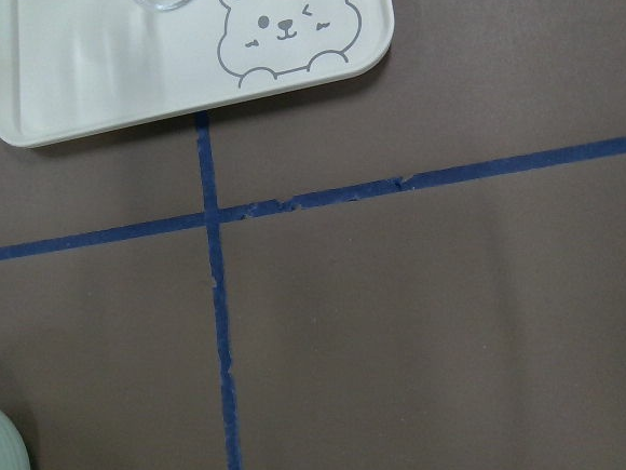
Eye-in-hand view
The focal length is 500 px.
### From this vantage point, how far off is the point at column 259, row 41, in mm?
351

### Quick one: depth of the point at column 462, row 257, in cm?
30.8

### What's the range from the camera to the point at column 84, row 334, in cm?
35.8

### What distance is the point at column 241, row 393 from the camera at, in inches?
12.9

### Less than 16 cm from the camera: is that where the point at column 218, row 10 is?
No.

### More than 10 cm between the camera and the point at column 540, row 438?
Yes.

